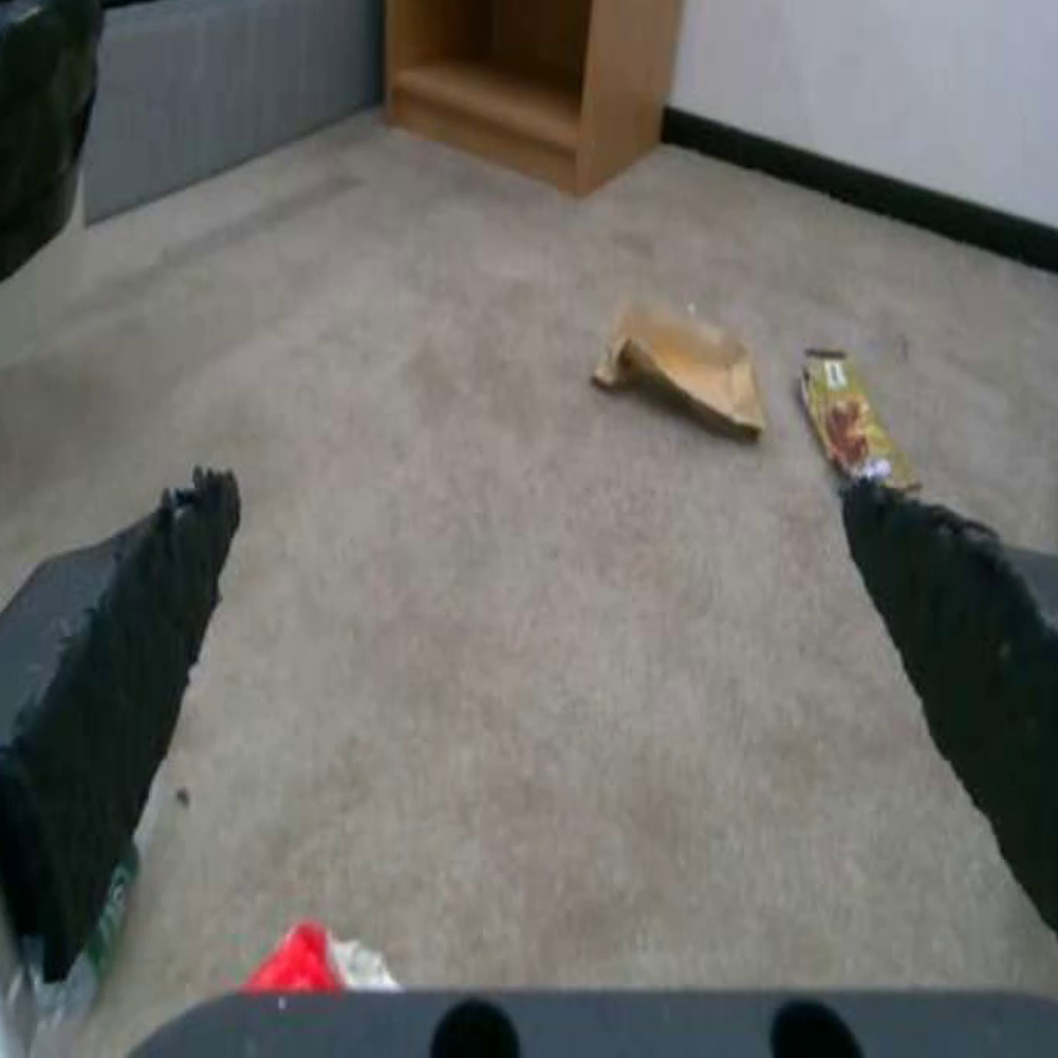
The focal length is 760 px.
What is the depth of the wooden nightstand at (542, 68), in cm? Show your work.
True size ≈ 50.8 cm
Opposite edges: (383, 68), (673, 68)
Size in pixels = 673 - 383 = 290 px
Distance from the camera = focal length * true size / size in pixels = 760 * 50.8 / 290 = 133.1 cm
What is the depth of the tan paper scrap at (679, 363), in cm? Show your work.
True size ≈ 16.0 cm
Opposite edges: (610, 337), (760, 395)
Size in pixels = sqrt((760 - 610)^2 + (395 - 337)^2) = 161 px
Distance from the camera = focal length * true size / size in pixels = 760 * 16.0 / 161 = 75.5 cm
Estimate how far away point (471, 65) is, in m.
1.394
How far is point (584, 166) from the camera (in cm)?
118.9
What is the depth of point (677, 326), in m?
0.796
